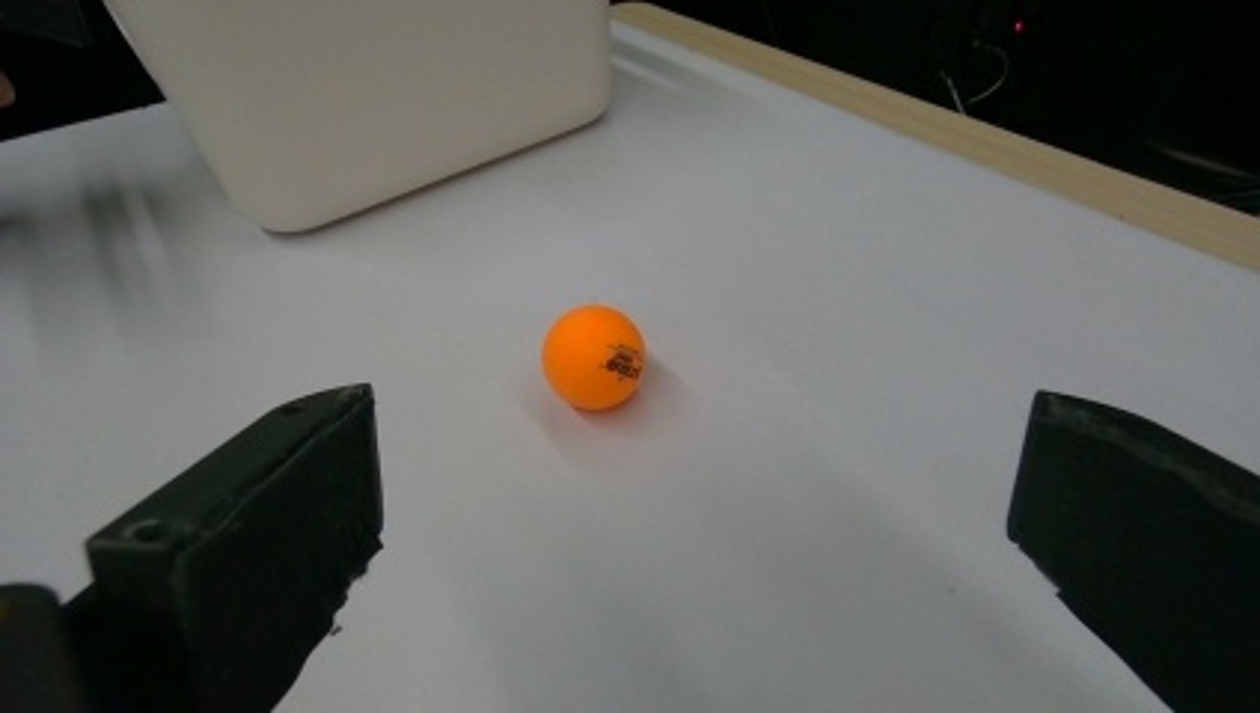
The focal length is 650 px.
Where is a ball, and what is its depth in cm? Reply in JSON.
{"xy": [595, 357], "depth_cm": 23.4}
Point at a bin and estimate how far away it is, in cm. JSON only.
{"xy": [369, 90], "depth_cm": 33.0}
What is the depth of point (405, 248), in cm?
34.9
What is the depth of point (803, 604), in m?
0.199
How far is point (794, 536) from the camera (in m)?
0.215
